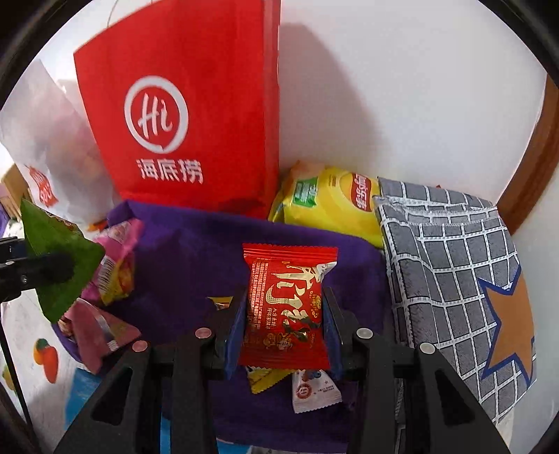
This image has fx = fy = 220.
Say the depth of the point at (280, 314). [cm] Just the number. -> 10.0
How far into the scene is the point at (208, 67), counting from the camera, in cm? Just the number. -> 11.7
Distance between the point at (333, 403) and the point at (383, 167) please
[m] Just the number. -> 0.309
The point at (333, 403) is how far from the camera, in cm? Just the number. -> 13.0
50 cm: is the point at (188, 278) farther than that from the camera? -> No
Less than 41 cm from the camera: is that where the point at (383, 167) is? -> Yes
